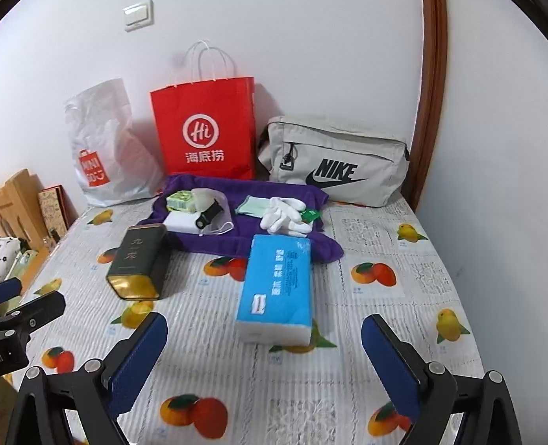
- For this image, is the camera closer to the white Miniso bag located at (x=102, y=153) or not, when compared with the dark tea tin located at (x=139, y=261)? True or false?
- false
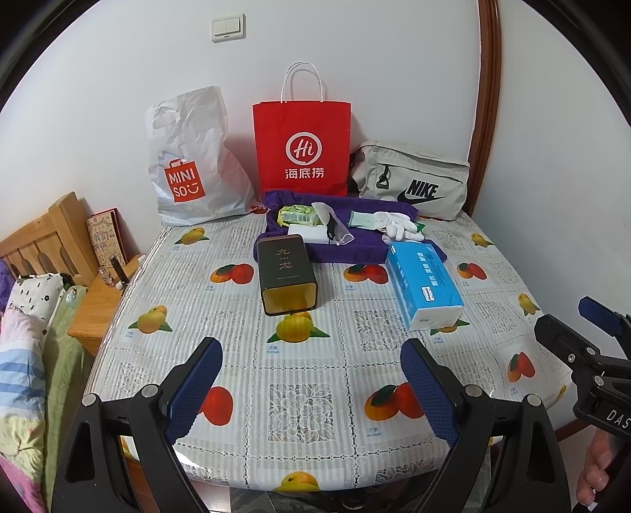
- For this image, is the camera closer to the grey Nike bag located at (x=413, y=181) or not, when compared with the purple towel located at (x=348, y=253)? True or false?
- false
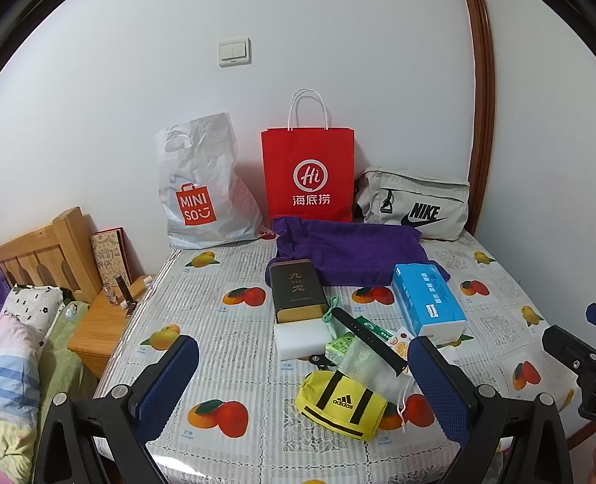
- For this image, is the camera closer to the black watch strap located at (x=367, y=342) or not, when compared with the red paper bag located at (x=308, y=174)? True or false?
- true
